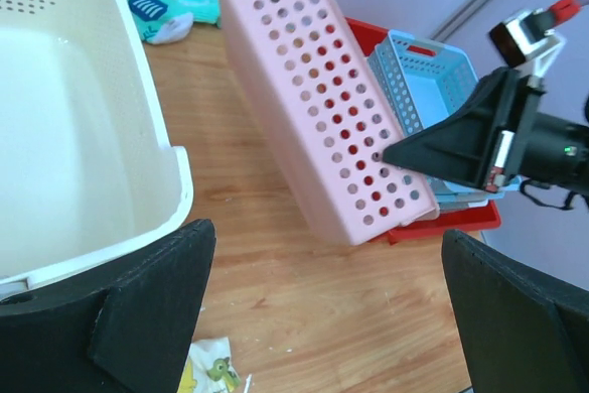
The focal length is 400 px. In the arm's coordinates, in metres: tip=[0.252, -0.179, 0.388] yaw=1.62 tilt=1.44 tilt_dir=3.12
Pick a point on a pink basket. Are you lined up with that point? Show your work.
Pink basket: at (316, 99)
Going straight down, the gripper lands at: (150, 353)
Offset right in the image ≈ 0.045 m
Offset up in the image ≈ 0.173 m
Image right, in the arm's axes = (cos(yaw), sin(yaw)) = (cos(1.62), sin(1.62)) = (-0.049, 0.999)
Image up, in the arm's axes = (-sin(yaw), cos(yaw)) = (-0.999, -0.049)
Move = offset right × image right + offset up × image up = 0.045 × (-0.049, 0.999) + 0.173 × (-0.999, -0.049) = (-0.175, 0.036) m
Target = tip + move = (0.252, -0.179) + (-0.175, 0.036) = (0.077, -0.143) m
Length of the move = √((-0.175)² + 0.036²) = 0.179 m
Lined up (within 0.02 m)? 0.179 ≥ 0.02, so no
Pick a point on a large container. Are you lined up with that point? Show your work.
Large container: at (95, 181)
Going straight down, the gripper lands at: (150, 353)
Offset right in the image ≈ -0.109 m
Offset up in the image ≈ 0.180 m
Image right, in the arm's axes = (cos(yaw), sin(yaw)) = (cos(1.62), sin(1.62)) = (-0.049, 0.999)
Image up, in the arm's axes = (-sin(yaw), cos(yaw)) = (-0.999, -0.049)
Move = offset right × image right + offset up × image up = -0.109 × (-0.049, 0.999) + 0.180 × (-0.999, -0.049) = (-0.174, -0.118) m
Target = tip + move = (0.252, -0.179) + (-0.174, -0.118) = (0.078, -0.297) m
Length of the move = √((-0.174)² + (-0.118)²) = 0.210 m
Lined up (within 0.02 m)? 0.210 ≥ 0.02, so no
